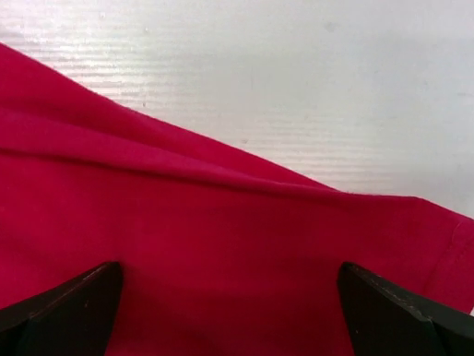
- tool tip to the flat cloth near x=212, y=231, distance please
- 0.7 in.
